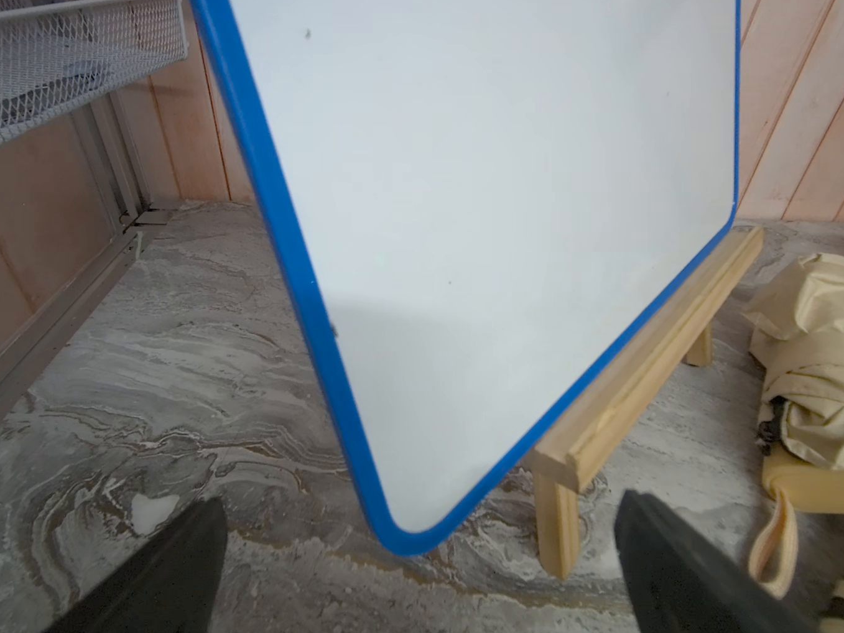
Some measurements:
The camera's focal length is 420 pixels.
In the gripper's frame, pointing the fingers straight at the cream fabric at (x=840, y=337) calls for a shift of 236 millimetres to the right and 47 millimetres down.
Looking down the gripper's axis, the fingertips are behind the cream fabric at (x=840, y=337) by 132 millimetres.
